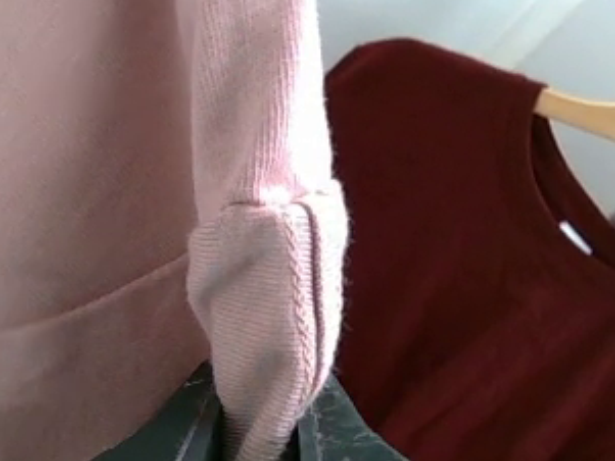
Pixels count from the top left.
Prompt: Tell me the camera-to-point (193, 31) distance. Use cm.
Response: About 11.7 cm from the camera.

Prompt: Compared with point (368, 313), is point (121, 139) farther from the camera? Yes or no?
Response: No.

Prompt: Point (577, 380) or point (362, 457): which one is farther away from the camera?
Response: Point (577, 380), it's more distant.

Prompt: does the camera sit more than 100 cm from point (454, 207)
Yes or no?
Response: No.

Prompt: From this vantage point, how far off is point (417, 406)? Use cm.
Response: 63.4 cm or so.

